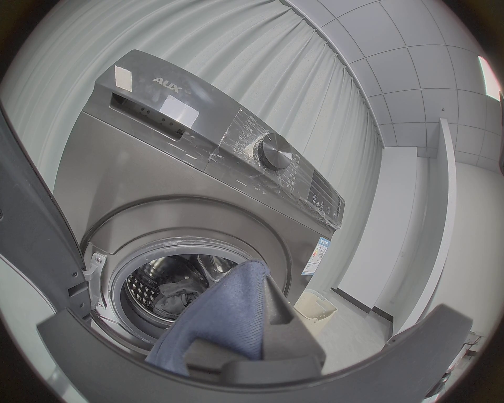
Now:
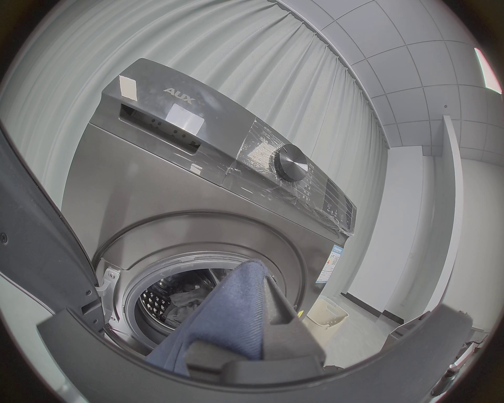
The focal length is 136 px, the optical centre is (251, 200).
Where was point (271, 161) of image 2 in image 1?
[254, 149]
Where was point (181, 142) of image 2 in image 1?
[168, 129]
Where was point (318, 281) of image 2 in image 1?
[304, 273]
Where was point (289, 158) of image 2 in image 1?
[273, 147]
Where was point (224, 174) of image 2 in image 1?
[207, 160]
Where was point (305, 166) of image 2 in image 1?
[290, 155]
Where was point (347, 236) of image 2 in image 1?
[334, 229]
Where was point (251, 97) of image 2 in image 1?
[245, 90]
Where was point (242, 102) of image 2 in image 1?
[235, 95]
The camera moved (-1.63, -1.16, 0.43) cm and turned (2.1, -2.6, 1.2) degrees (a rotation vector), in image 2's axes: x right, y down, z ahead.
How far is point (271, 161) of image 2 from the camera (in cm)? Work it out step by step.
Same point in image 1: (254, 149)
Lens distortion: small
Without the rotation = (254, 149) rotated by (-2.1, 2.6, -1.2) degrees = (259, 154)
Parallax in x = 259 - 271 = -12 px
Pixels from centre = 259 - 251 = 8 px
Depth = (focal length * move right - pixels from centre * move ahead) / parallax = (136 * (-1.63) - 8 * 0.43) / (-12) = (-221.68 - 3.44) / (-12) = -225.12 / (-12) = 18.8 cm
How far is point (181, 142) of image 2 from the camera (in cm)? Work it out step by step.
Same point in image 1: (168, 129)
Lens distortion: too large to triangulate
Depth by eye ≈ 15.0 cm
